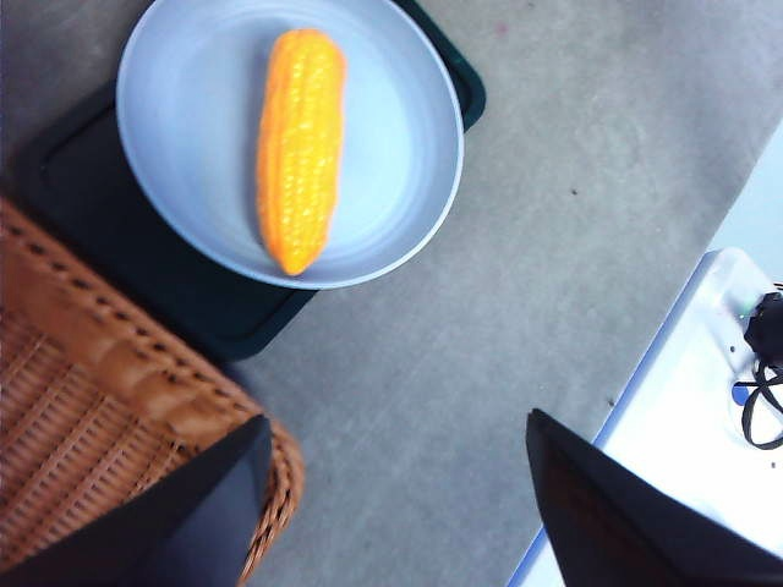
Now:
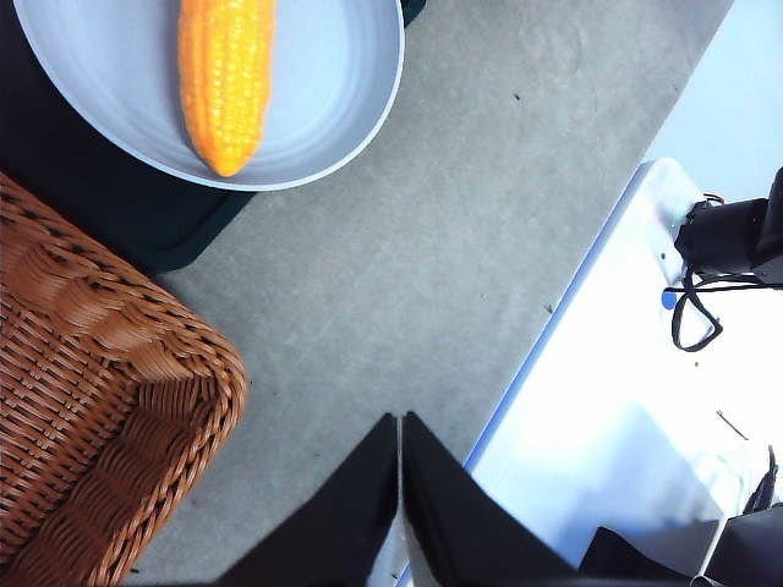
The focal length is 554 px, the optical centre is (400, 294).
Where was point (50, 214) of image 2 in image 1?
[139, 313]
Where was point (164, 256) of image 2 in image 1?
[234, 345]
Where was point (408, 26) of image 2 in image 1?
[466, 132]
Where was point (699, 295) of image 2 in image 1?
[772, 389]
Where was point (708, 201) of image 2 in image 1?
[779, 291]
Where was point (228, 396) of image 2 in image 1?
[286, 487]
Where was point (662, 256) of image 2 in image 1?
[731, 349]
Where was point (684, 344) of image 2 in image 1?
[757, 441]
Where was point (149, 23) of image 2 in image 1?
[235, 139]
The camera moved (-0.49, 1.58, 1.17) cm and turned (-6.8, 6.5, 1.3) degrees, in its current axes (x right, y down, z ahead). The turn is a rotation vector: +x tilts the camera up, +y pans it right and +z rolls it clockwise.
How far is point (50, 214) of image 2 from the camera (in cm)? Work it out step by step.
Same point in image 1: (139, 313)
Lens distortion: small
Without the rotation = (139, 313) rotated by (6.8, -6.5, -1.3) degrees = (56, 253)
Shift in y = 253 - 214 = 39 px
Pixels from centre = 253 - 294 = -41 px
Depth = (focal length × move down - pixels from centre × move ahead) / shift = (554 × 1.58 - (-41) × 1.17) / 39 = (875.32 - (-47.97)) / 39 = 923.29 / 39 = 23.7 cm
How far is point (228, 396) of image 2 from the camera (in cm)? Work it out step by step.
Same point in image 1: (286, 487)
Lens distortion: small
Without the rotation = (286, 487) rotated by (6.8, -6.5, -1.3) degrees = (227, 424)
Shift in y = 424 - 396 = 28 px
Pixels from centre = 424 - 294 = 130 px
Depth = (focal length × move down - pixels from centre × move ahead) / shift = (554 × 1.58 - 130 × 1.17) / 28 = (875.32 - 152.1) / 28 = 723.22 / 28 = 25.8 cm
